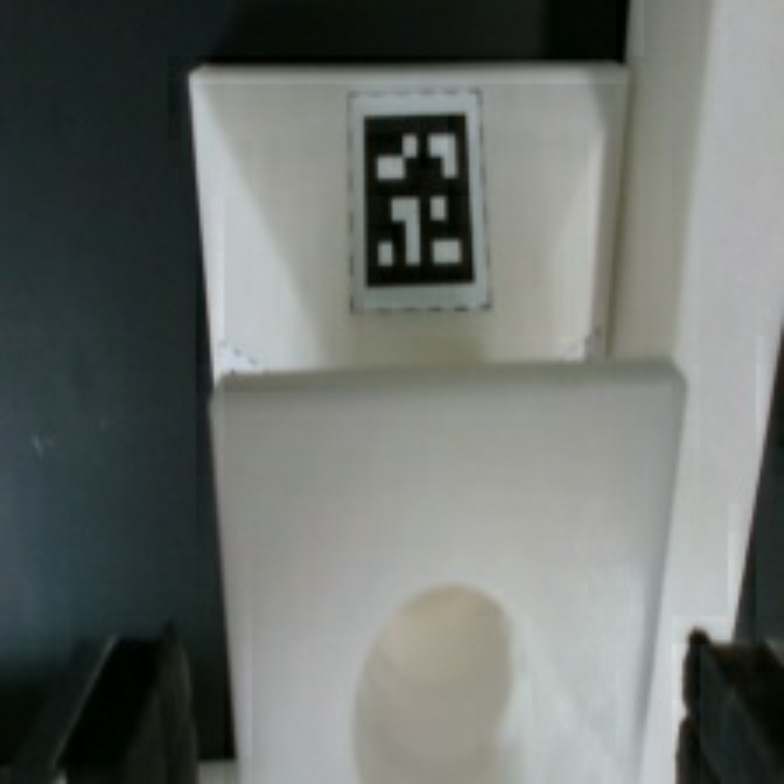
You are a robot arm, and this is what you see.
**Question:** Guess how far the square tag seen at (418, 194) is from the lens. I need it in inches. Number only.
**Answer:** 4.3

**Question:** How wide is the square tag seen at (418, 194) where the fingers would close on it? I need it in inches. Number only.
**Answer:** 1.0

